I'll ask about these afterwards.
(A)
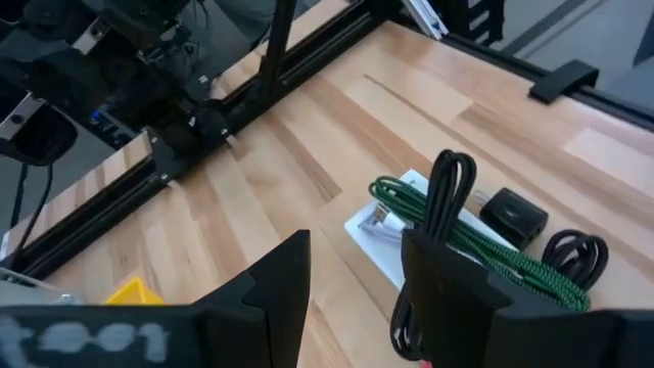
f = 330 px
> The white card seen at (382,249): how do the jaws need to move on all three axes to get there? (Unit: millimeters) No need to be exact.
34mm right, then 89mm down, then 149mm forward.
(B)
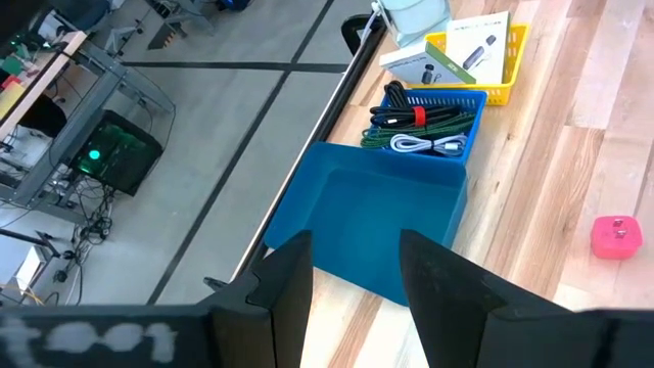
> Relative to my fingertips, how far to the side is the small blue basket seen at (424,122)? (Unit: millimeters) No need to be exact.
126mm right.
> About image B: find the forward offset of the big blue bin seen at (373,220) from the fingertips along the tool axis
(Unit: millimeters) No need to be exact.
362mm.
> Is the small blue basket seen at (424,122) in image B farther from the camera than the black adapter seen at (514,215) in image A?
Yes.
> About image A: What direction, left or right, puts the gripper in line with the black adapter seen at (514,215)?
Right.
